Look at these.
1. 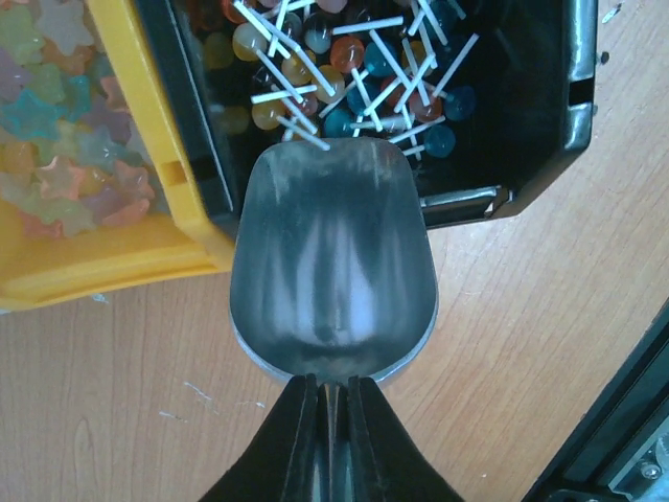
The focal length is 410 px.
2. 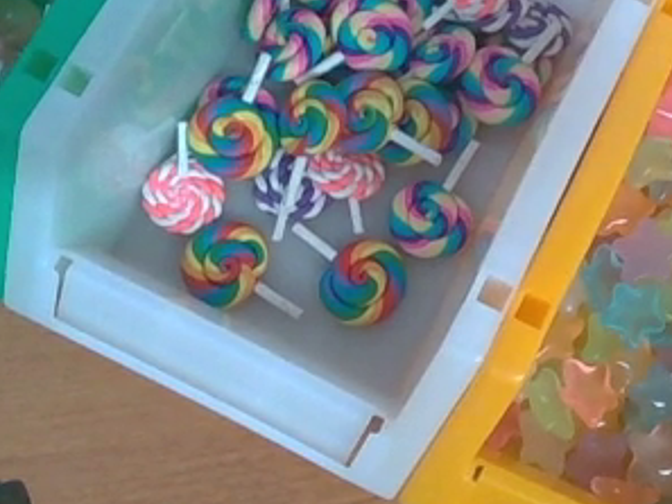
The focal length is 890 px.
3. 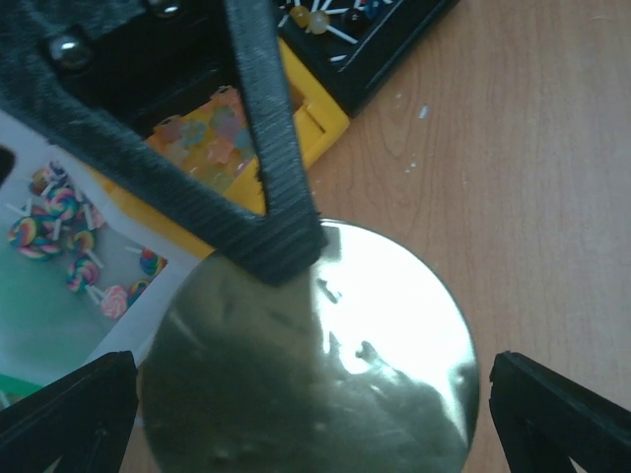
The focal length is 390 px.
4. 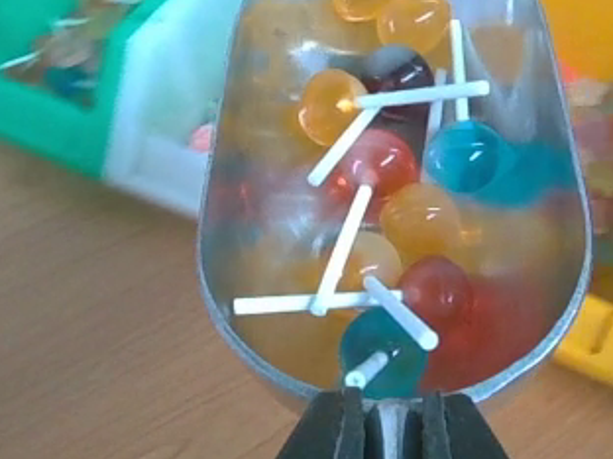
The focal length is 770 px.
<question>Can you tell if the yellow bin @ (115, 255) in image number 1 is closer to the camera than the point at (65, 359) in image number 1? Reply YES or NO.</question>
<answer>YES.</answer>
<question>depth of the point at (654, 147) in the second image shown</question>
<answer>27 cm.</answer>
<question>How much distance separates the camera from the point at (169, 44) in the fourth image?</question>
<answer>36 cm.</answer>
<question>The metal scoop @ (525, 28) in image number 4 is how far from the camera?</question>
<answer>13 cm.</answer>
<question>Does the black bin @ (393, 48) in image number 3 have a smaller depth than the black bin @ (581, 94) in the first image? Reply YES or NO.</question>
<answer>NO.</answer>
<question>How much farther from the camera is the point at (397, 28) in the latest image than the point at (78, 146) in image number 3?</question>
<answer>6 cm.</answer>
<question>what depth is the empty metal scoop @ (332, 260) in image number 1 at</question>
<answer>12 cm.</answer>
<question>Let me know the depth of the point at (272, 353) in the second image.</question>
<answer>24 cm.</answer>
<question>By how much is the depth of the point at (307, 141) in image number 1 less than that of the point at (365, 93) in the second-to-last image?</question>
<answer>8 cm.</answer>
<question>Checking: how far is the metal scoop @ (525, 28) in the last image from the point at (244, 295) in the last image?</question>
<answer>7 cm.</answer>
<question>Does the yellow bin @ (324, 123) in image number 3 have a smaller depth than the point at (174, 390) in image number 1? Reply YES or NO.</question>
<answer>YES.</answer>
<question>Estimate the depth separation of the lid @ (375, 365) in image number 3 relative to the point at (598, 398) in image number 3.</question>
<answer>2 cm.</answer>
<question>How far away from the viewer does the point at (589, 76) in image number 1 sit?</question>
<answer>11 cm.</answer>
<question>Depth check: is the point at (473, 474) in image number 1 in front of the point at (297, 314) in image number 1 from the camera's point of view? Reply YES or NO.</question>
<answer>NO.</answer>
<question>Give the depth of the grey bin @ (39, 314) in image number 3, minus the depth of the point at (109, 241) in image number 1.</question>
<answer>7 cm.</answer>
